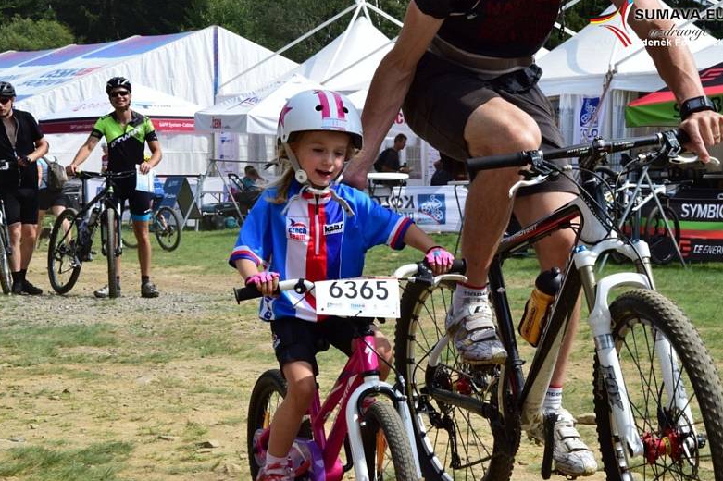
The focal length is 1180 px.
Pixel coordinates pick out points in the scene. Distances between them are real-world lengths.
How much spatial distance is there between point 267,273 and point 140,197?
8.12 m

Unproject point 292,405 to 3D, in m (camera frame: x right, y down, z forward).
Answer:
(-0.23, 0.54, 3.82)

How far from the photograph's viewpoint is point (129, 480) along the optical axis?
462 centimetres

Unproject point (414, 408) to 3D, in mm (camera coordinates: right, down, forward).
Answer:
(198, 631, 4415)

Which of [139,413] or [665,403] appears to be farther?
[139,413]

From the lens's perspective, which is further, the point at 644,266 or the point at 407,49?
the point at 407,49

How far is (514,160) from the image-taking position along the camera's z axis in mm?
3187

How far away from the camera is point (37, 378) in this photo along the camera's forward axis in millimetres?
6933

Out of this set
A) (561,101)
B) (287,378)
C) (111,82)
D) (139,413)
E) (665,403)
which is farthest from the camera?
(561,101)

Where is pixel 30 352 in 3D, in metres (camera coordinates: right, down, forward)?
(-2.21, 0.75, 7.83)

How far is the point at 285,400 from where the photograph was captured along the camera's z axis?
385 centimetres

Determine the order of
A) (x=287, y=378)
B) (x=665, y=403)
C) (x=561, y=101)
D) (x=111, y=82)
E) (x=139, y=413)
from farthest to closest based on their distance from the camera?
(x=561, y=101) → (x=111, y=82) → (x=139, y=413) → (x=287, y=378) → (x=665, y=403)

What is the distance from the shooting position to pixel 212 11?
73.7 meters

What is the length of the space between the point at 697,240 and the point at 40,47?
59.4 m

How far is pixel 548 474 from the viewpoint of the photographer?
3.38m

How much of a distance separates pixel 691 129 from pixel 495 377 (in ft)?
3.84

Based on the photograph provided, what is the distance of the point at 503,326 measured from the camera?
12.8 feet

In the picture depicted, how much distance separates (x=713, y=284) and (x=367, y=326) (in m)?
8.29

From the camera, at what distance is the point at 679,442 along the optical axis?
3022mm

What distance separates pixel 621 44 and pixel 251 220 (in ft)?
50.6

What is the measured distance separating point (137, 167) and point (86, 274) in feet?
10.2

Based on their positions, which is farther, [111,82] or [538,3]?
[111,82]

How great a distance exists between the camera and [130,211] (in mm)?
11455
